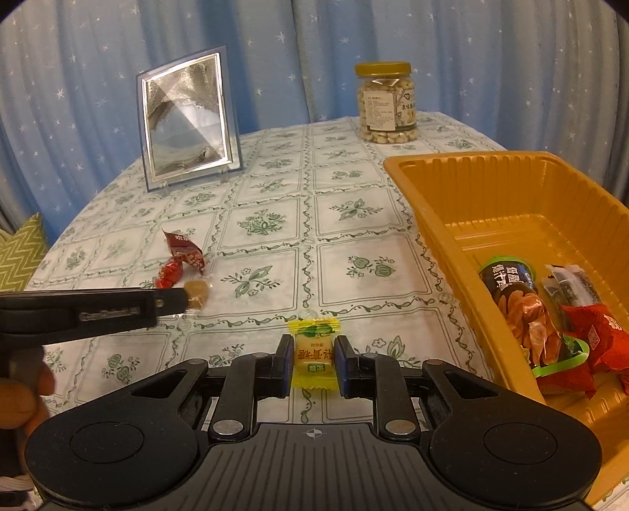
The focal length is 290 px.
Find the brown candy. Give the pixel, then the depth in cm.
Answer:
(197, 293), 22.3 cm

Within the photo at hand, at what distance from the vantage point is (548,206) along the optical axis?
9.24 inches

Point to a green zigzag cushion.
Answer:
[20,252]

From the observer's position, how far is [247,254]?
10.56 inches

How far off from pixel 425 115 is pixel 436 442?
68.6 centimetres

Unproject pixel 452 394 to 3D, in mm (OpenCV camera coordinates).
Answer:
(36, 32, 66)

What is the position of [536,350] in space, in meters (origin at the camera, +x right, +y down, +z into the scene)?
(0.109, 0.038, 0.110)

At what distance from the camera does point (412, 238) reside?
0.823ft

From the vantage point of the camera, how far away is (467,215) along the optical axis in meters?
0.251

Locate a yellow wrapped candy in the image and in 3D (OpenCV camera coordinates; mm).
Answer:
[315,356], at (1, 39, 134)

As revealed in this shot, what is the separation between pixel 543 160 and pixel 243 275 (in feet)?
1.065

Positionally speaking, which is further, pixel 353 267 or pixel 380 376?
pixel 353 267

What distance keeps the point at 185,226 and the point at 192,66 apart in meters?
0.269

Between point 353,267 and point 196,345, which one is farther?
point 353,267

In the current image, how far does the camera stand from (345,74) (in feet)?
2.017

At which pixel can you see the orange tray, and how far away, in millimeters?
(464, 185), 238 millimeters

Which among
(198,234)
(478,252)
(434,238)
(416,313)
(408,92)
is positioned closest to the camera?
(434,238)

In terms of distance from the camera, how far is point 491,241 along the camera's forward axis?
0.230 metres

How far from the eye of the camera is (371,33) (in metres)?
0.530

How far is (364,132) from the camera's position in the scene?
0.458 m

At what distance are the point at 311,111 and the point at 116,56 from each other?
0.567 metres
